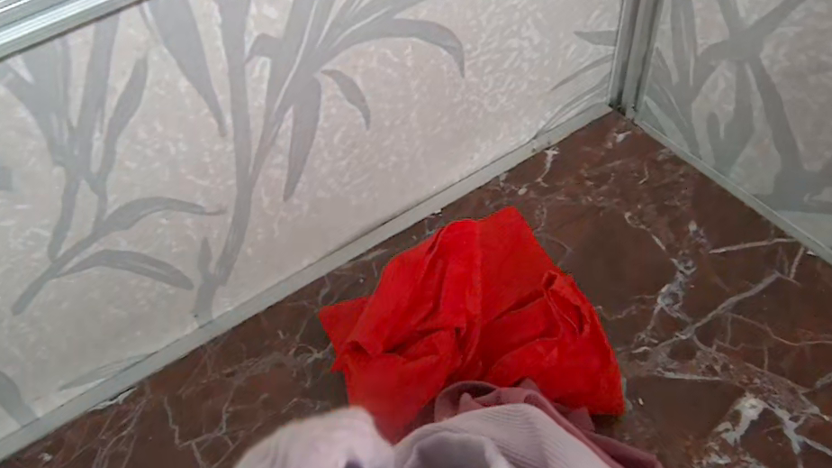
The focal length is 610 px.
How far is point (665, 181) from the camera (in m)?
0.70
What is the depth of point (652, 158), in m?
0.72
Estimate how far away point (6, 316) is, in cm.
57.3
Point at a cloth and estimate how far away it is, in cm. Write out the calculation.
Location: (473, 309)
Edges: (346, 379), (587, 300)
Span in the image = √((587 − 346)² + (379 − 300)²) = 254 px
Actual span ≈ 22.7 cm
Distance from the camera = focal length × actual span ÷ span in the image = 610 × 22.7 ÷ 254 = 54.5 cm
